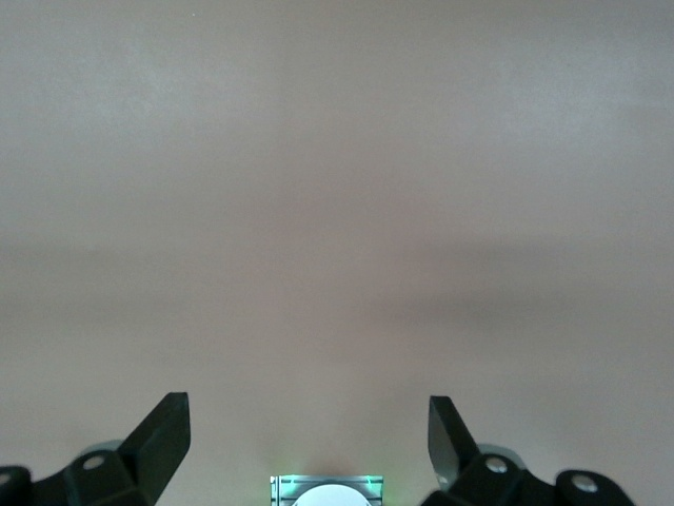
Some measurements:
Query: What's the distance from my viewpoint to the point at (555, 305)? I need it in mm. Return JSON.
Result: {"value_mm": 637}
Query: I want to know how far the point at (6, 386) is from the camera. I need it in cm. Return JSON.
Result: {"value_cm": 63.6}
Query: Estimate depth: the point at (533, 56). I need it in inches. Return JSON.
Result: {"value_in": 21.3}
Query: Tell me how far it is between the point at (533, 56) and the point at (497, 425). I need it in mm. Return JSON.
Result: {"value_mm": 576}
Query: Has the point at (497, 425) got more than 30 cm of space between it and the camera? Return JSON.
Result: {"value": true}
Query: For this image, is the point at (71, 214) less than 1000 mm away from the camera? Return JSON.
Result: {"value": true}
